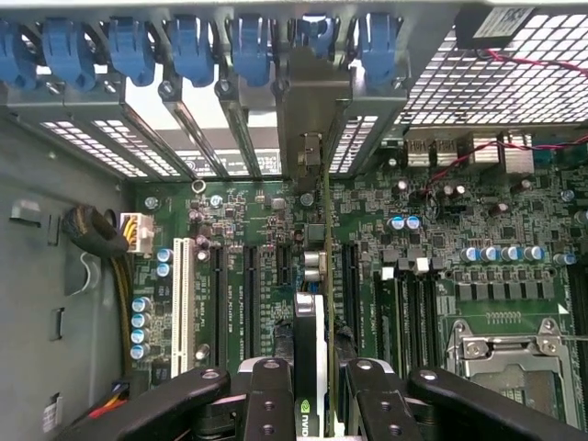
From the camera's viewpoint, the farther of the spot at (x=110, y=232) and the spot at (x=28, y=267) is the spot at (x=110, y=232).
The board at (x=239, y=266) is at a depth of 10.2 inches.
The estimated distance from the spot at (x=53, y=273) to the board at (x=239, y=266) is 4.4 inches.
